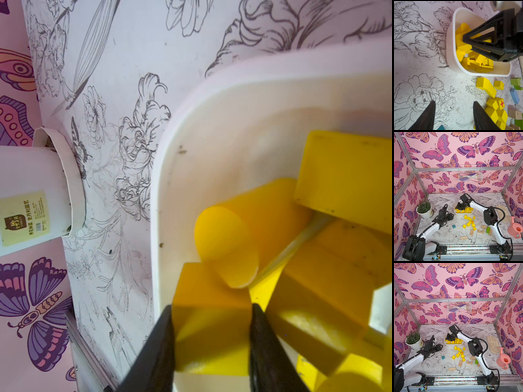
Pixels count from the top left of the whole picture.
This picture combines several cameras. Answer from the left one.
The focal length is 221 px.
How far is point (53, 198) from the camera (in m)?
0.298
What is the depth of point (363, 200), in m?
0.076
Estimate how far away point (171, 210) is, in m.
0.100
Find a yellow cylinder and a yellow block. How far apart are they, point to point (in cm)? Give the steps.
Yellow cylinder: at (225, 233), depth: about 7.8 cm
Yellow block: at (208, 322), depth: about 8.3 cm
Gap in the image plane: about 3.3 cm
Depth gap = 8.3 - 7.8 = 0.5 cm
Distance = sqrt(gap in the image plane^2 + depth gap^2) = sqrt(3.3^2 + 0.5^2) = 3.3 cm
